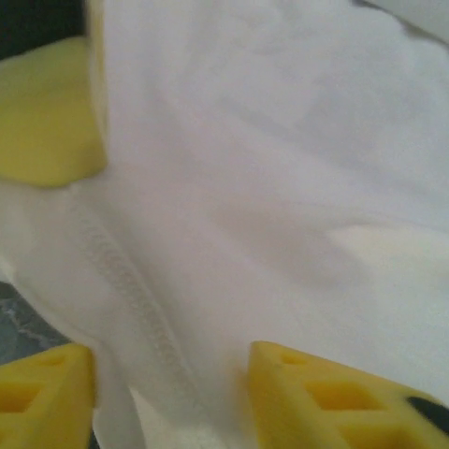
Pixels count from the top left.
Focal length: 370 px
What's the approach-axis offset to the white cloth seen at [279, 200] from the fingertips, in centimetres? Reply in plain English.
For the fingertips to be even with the white cloth seen at [279, 200], the arm must advance 8.8 centimetres.

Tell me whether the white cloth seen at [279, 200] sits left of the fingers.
No

